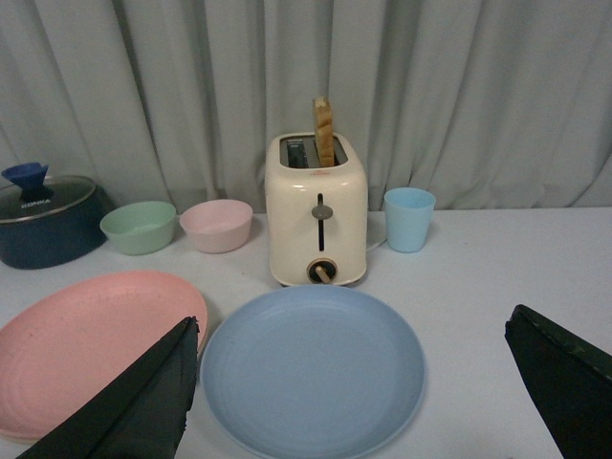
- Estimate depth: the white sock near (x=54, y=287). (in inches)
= can't see any white sock
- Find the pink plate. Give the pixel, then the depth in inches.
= (x=87, y=338), 17.6 in
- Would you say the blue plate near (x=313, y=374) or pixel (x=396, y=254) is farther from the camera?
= pixel (x=396, y=254)
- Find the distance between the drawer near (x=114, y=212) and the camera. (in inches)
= no drawer in view
